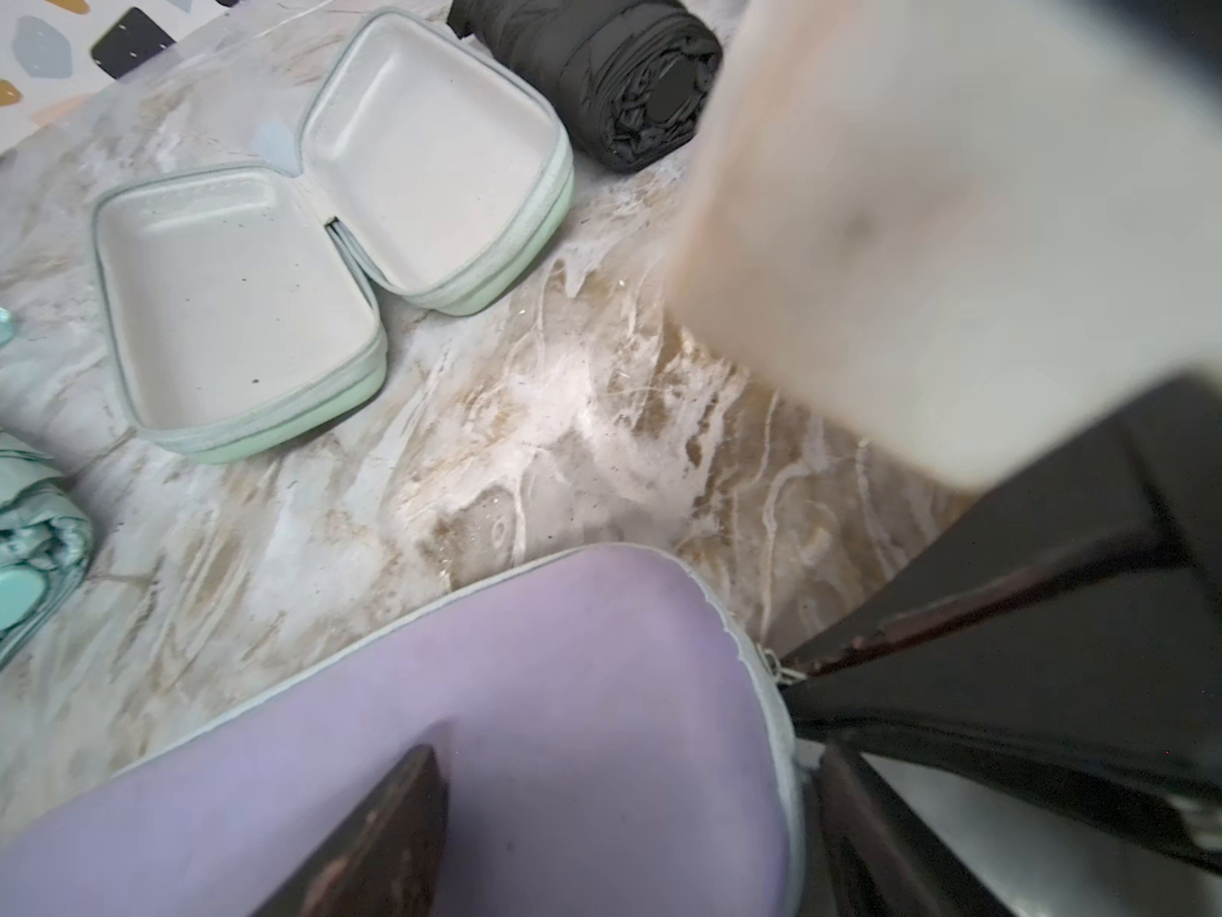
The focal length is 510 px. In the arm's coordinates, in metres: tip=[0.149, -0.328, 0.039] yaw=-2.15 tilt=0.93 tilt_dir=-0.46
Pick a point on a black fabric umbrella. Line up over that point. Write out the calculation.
Black fabric umbrella: pixel (619, 62)
Spot straight below the gripper: (633, 768)
Gap right in the image ≈ -0.003 m
Gap up in the image ≈ 0.208 m
Image right, in the arm's axes = (cos(yaw), sin(yaw)) = (cos(-2.15), sin(-2.15)) = (-0.547, -0.837)
Image up, in the arm's axes = (-sin(yaw), cos(yaw)) = (0.837, -0.547)
Move = gap right × image right + gap up × image up = -0.003 × (-0.547, -0.837) + 0.208 × (0.837, -0.547) = (0.176, -0.111) m
New position = tip + move = (0.149, -0.328) + (0.176, -0.111) = (0.325, -0.439) m
Length of the move = √(0.176² + (-0.111)²) = 0.208 m
Lined up before the move (within 0.02 m)? 0.208 ≥ 0.02, so no
